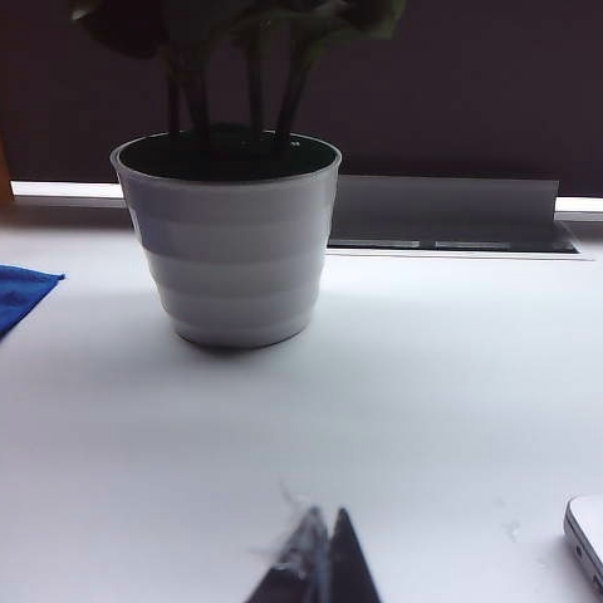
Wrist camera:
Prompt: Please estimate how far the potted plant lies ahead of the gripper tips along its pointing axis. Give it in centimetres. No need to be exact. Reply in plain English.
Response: The potted plant lies ahead of the gripper tips, along the gripper axis, by 28 centimetres.

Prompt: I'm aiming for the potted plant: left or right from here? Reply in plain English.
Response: The side of the gripper that the potted plant is on is the left.

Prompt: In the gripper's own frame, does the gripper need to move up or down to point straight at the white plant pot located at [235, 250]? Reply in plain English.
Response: In the gripper's own frame, the vertical direction toward the white plant pot located at [235, 250] is down.

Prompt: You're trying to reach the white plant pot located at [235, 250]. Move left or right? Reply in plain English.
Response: Relative to my fingers, the white plant pot is on my left.

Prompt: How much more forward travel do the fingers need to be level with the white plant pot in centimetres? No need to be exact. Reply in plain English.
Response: For the fingertips to be even with the white plant pot, the arm must advance 29 centimetres.

